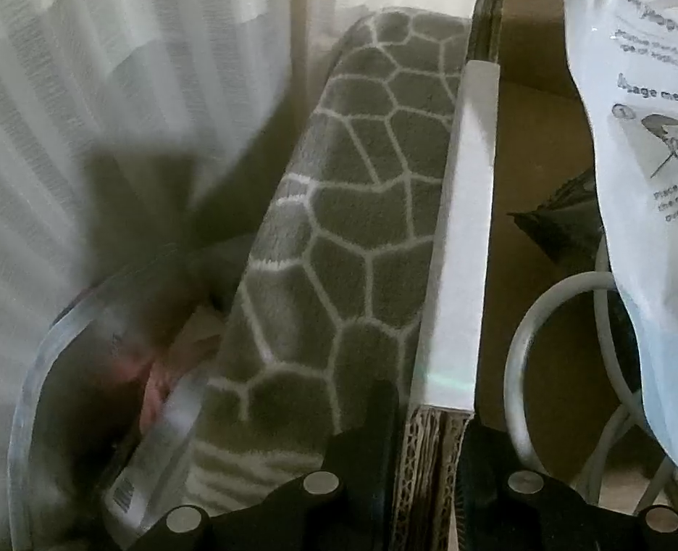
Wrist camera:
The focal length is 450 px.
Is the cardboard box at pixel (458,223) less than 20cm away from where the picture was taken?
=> Yes.
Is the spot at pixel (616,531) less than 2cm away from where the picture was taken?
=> No.
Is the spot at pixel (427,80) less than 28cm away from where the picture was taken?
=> Yes.
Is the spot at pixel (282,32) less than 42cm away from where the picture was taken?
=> Yes.
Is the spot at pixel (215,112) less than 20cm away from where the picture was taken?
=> No.
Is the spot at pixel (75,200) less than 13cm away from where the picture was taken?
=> No.
